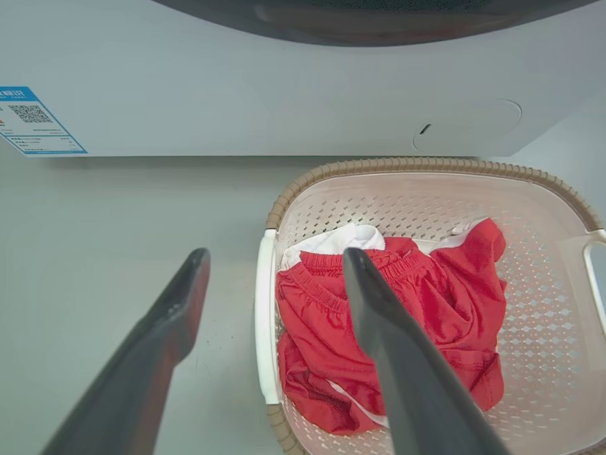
(1) Do you think the point at 440,263 or the point at 574,197 is closer to the camera?
Solution: The point at 574,197.
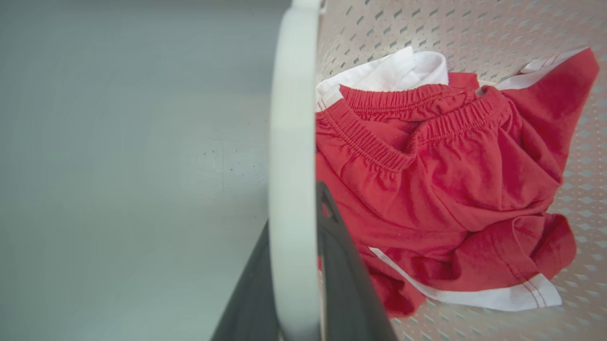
(2) Do you think the point at 474,215 or the point at 201,180 is closer to the camera?
Solution: The point at 474,215.
